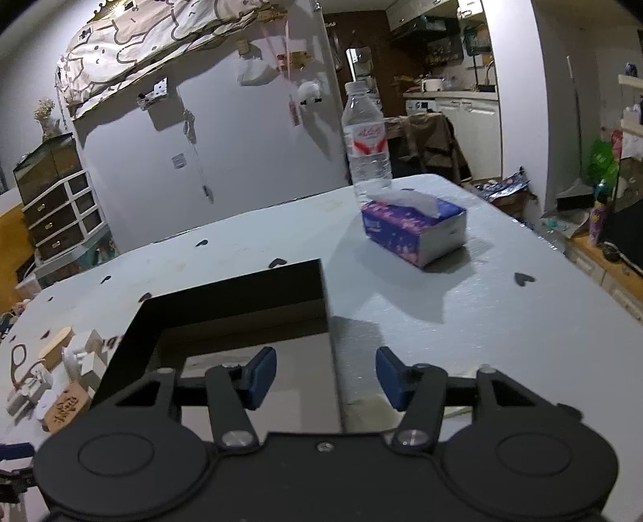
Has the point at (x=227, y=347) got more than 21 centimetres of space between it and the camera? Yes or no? Yes.
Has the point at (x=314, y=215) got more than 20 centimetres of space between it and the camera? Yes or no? Yes.
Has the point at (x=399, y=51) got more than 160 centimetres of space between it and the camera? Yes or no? Yes.
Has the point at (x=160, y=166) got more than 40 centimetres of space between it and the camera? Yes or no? Yes.
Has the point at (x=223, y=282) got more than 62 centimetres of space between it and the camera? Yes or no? No.
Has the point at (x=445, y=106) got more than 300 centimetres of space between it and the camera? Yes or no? No.
